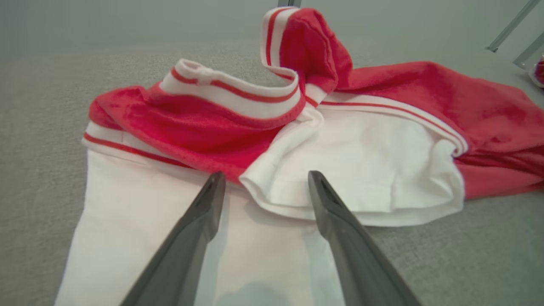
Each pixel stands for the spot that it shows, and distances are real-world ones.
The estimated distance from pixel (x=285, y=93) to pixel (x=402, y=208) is 9 centimeters.
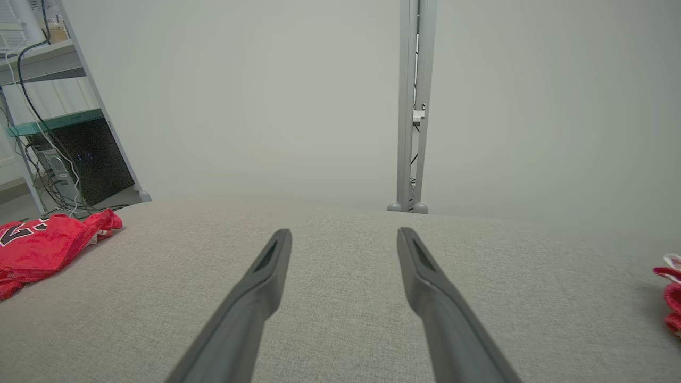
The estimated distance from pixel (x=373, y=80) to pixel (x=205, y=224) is 49 centimeters.
